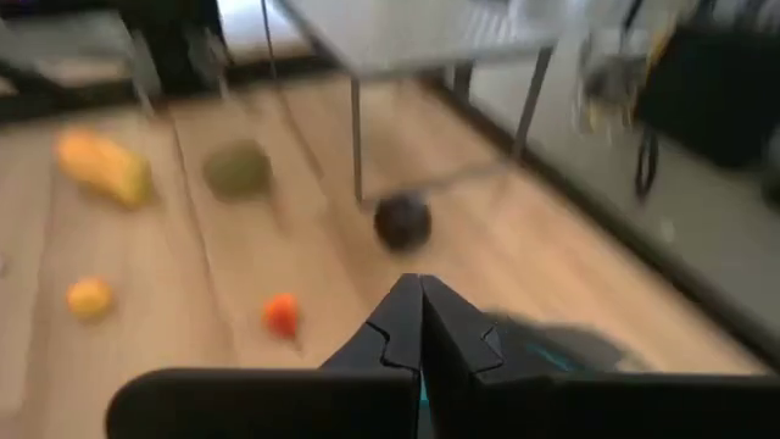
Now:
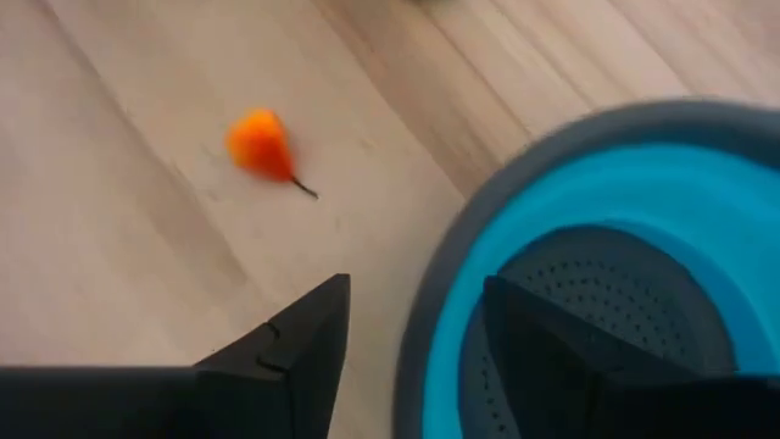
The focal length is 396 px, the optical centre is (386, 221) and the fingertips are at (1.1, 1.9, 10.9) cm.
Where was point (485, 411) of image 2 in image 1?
out of view
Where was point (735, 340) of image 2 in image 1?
out of view
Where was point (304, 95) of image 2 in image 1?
[314, 292]
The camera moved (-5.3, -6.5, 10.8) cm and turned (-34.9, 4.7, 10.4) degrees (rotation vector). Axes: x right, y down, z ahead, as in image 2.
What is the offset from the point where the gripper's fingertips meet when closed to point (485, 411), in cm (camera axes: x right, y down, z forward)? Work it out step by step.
In image 1: out of view, so can't triangulate
Depth ≈ 17.3 cm
Right of the camera = (x - centre x) * depth / focal length = (485 - 386) * 17.3 / 396 = 4.3 cm
Down from the camera = (y - centre y) * depth / focal length = (411 - 221) * 17.3 / 396 = 8.3 cm
From the fingertips = (right, down, depth) - fingertips = (4.3, 8.3, 17.3) - (1.1, 1.9, 10.9) = (3.2, 6.4, 6.4) cm
If I closed now, would that point be between the fingertips? no
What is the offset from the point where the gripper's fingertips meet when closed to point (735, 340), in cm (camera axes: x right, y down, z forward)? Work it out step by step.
In image 1: out of view, so can't triangulate
Depth ≈ 18.6 cm
Right of the camera ≈ 16.6 cm
Down from the camera ≈ 5.7 cm
From the fingertips = (right, down, depth) - fingertips = (16.6, 5.7, 18.6) - (1.1, 1.9, 10.9) = (15.5, 3.8, 7.7) cm
If I closed now, would that point be between the fingertips? no
